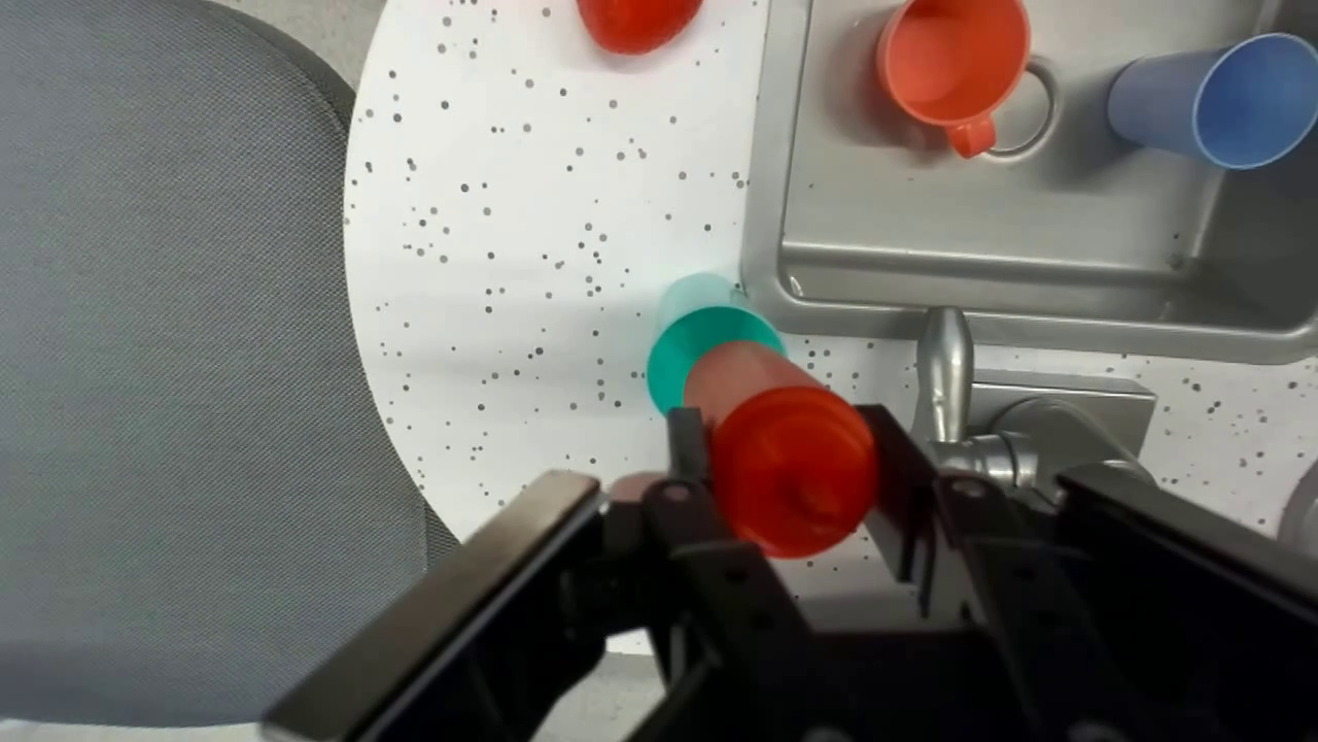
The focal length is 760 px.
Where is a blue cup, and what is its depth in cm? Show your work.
Position in the image: (1219, 106)
Edge pixels: (1206, 50), (1229, 168)
Span in the image = √((1229 − 1206)² + (168 − 50)²) = 120 px
Real span ≈ 4.6 cm
Distance = focal length × real span ÷ span in the image = 760 × 4.6 ÷ 120 = 29.1 cm
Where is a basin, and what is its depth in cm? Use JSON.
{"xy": [1100, 245], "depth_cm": 36.5}
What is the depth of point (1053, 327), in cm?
30.9
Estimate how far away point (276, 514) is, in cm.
45.8
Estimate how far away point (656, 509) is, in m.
0.12
